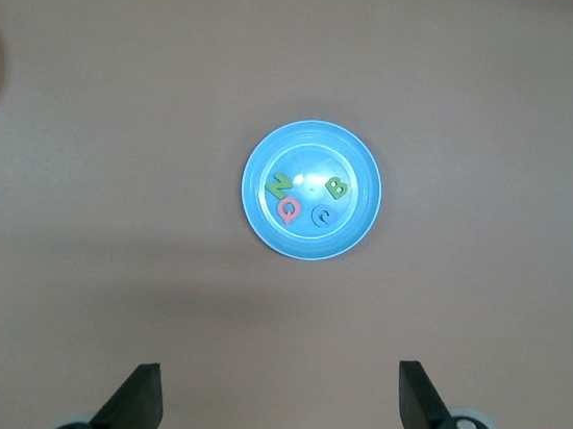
Can you tell how far pixel (395, 246) is from the camera?
~23.4 inches
Determine the distance from pixel (197, 29) to pixel (503, 421).
~29.5 inches
Compute the depth of pixel (57, 324) in camera coordinates.
~24.1 inches
Estimate depth: pixel (503, 421).
~23.3 inches
distance camera pixel (197, 29)
~23.5 inches
